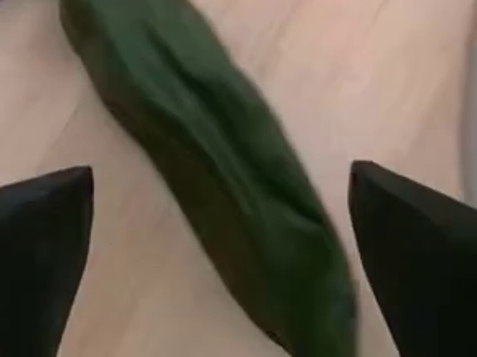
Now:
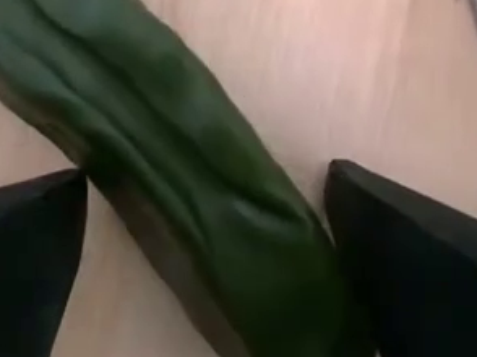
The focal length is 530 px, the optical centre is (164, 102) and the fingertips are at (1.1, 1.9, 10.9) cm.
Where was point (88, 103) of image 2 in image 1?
[193, 125]
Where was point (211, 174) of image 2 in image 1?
[270, 186]
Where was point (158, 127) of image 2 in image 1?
[235, 153]
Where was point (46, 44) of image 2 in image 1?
[169, 77]
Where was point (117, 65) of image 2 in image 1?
[223, 104]
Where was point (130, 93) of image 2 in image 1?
[225, 125]
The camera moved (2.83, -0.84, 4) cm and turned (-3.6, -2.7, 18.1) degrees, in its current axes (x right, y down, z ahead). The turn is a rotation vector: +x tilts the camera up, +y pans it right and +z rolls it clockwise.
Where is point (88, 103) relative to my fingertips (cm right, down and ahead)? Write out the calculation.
Match in image 1: (193, 125)
Lens distortion: small
Without the rotation = (193, 125) rotated by (3.6, 2.7, -18.1) degrees = (218, 78)
Parallax in x = 218 - 88 = 130 px
Pixels from centre = 218 - 164 = 54 px
Depth = (focal length · move right - pixels from centre · move ahead) / parallax = (530 · 2.83 - 54 · 4) / 130 = (1499.9 - 216) / 130 = 1283.9 / 130 = 9.9 cm
Right of the camera = (x - centre x) · depth / focal length = (88 - 164) · 9.9 / 530 = -1.4 cm
Down from the camera = (y - centre y) · depth / focal length = (103 - 102) · 9.9 / 530 = 0.0 cm
Offset = (right, down, depth) - fingertips = (-1.4, 0.0, 9.9) - (1.1, 1.9, 10.9) = (-2.5, -1.9, -1.0) cm
Between the fingers? no
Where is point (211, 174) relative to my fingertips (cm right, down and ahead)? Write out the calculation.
Match in image 1: (270, 186)
Lens distortion: small
Without the rotation = (270, 186) rotated by (3.6, 2.7, -18.1) degrees = (311, 112)
Parallax in x = 311 - 211 = 100 px
Pixels from centre = 311 - 164 = 147 px
Depth = (focal length · move right - pixels from centre · move ahead) / parallax = (530 · 2.83 - 147 · 4) / 100 = (1499.9 - 588) / 100 = 911.9 / 100 = 9.1 cm
Right of the camera = (x - centre x) · depth / focal length = (211 - 164) · 9.1 / 530 = 0.8 cm
Down from the camera = (y - centre y) · depth / focal length = (174 - 102) · 9.1 / 530 = 1.2 cm
Offset = (right, down, depth) - fingertips = (0.8, 1.2, 9.1) - (1.1, 1.9, 10.9) = (-0.3, -0.7, -1.8) cm
Between the fingers? maybe
